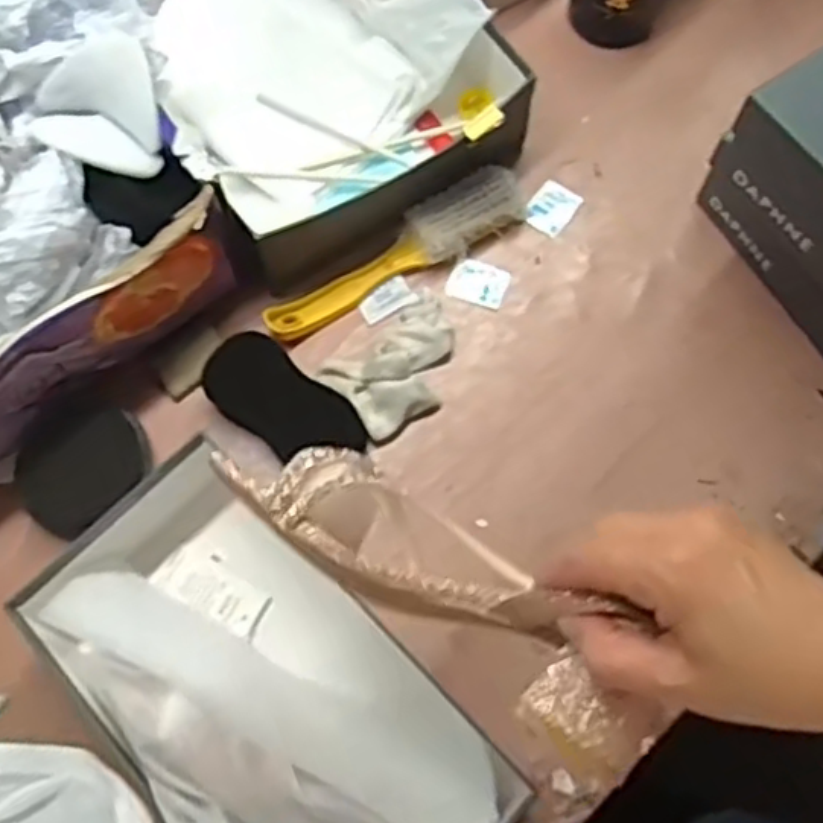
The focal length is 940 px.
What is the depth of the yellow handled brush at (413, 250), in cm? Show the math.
Edge pixels: (268, 331), (518, 184)
True span across the view ≈ 22.7 cm
Apparent span = sqrt((518 - 268)^2 + (331 - 184)^2) = 290 px
Distance from the camera = focal length * true span / apparent span = 940 * 22.7 / 290 = 73.6 cm
